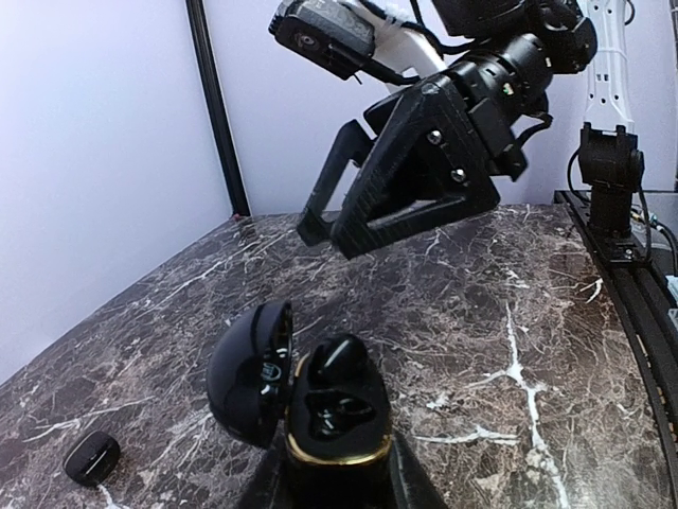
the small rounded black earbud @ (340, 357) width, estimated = 1.5 cm
